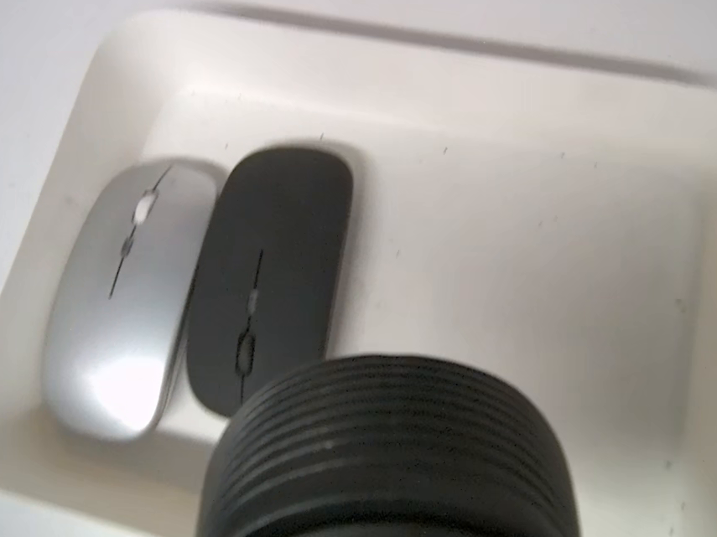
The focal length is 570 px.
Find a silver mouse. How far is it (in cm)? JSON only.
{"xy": [130, 265], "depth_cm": 23.0}
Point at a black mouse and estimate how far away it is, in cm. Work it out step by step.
Location: (275, 234)
Edge pixels: (196, 269), (334, 293)
Size in the image = √((334 - 196)² + (293 - 269)²) = 140 px
Real size ≈ 5.7 cm
Depth = focal length × real size / size in the image = 570 × 5.7 / 140 = 23.2 cm
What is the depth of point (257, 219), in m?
0.227
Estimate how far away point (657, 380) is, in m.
0.219
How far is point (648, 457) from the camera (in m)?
0.212
